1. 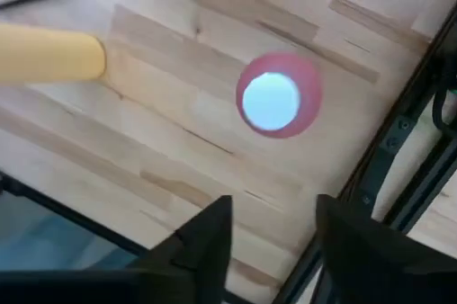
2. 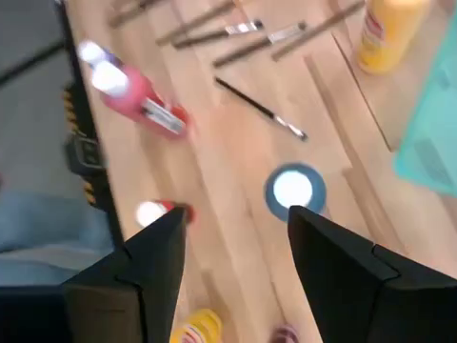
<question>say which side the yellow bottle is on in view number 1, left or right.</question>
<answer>left</answer>
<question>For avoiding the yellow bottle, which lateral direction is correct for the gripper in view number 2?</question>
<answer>left</answer>
